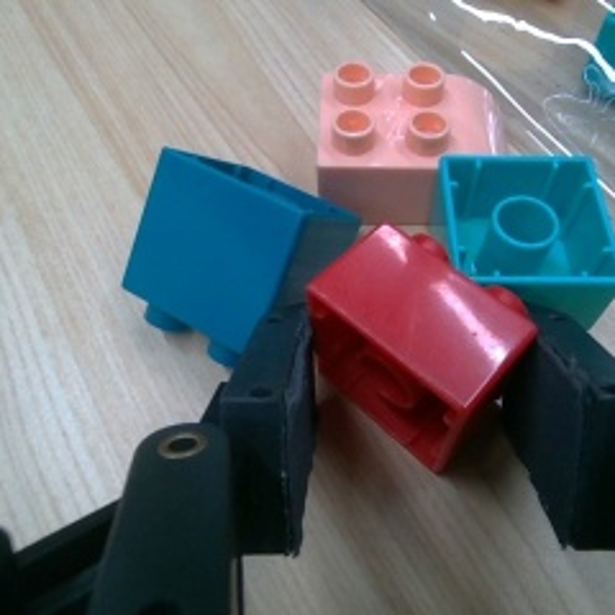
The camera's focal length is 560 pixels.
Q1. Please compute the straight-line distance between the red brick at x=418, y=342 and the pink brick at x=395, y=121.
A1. ~6.7 centimeters.

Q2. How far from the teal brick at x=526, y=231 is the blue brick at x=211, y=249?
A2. ~6.2 centimeters.

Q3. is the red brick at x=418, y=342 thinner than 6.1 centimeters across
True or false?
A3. True.

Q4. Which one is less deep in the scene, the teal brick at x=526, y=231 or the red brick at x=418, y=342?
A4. The red brick.

